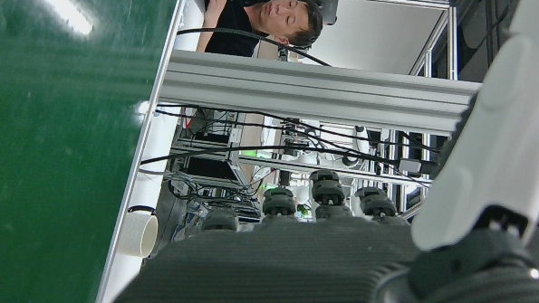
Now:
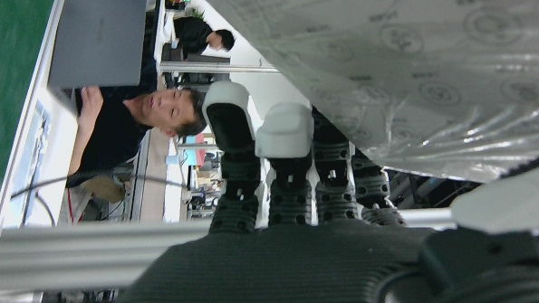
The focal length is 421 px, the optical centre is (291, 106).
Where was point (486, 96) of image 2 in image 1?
out of view
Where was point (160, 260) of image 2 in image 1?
on the gripper
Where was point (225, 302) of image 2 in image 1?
on the gripper
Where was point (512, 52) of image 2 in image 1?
out of view
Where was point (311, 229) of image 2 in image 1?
on the gripper
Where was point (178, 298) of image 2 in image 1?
on the gripper
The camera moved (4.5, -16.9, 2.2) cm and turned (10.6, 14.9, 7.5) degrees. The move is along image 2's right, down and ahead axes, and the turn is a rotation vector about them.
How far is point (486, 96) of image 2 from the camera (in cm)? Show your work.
Match in image 1: out of view, so can't triangulate
Estimated depth ≈ 9.0 cm
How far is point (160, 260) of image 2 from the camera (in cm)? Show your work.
Match in image 1: it moves with the camera, so can't triangulate
Estimated depth ≈ 8.9 cm
